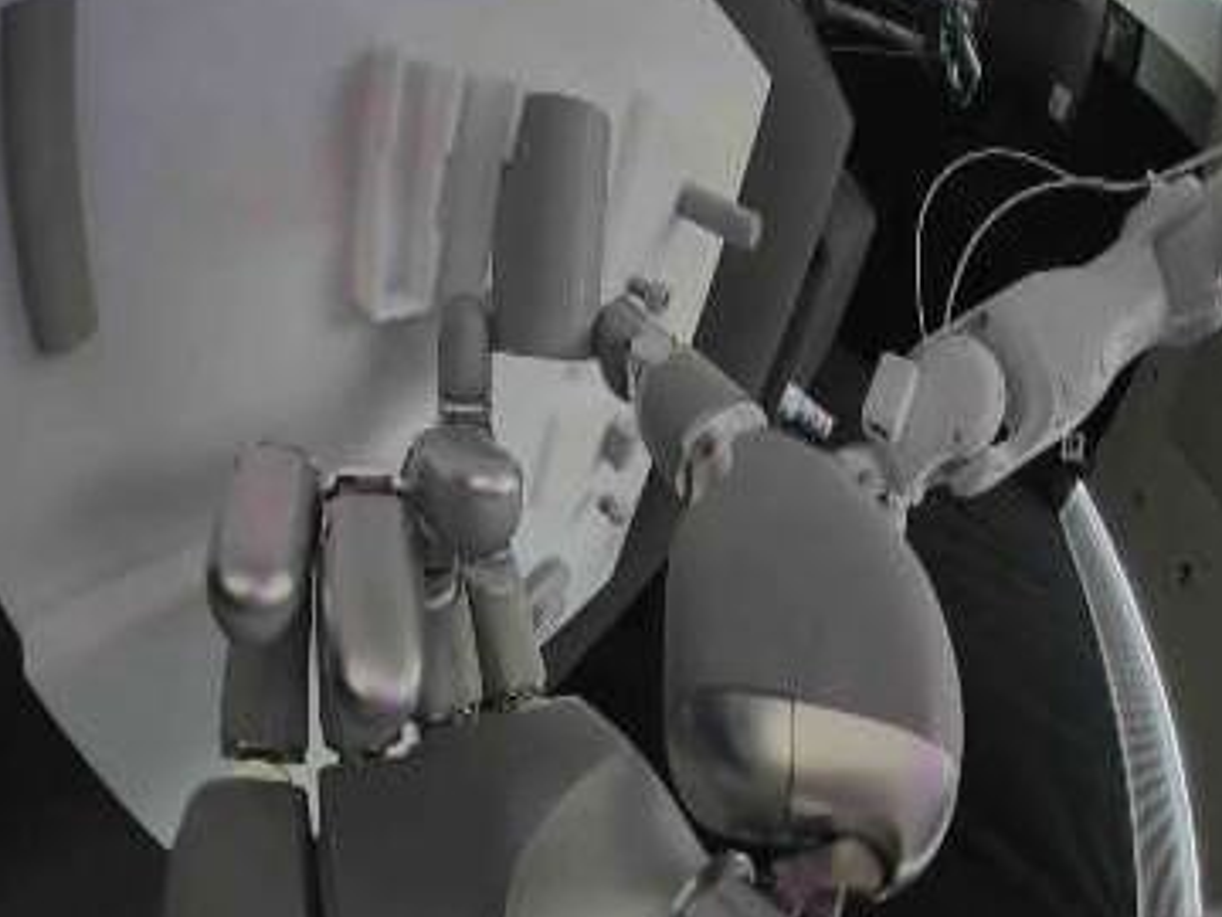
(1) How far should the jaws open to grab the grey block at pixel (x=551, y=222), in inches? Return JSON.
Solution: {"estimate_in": 1.3}
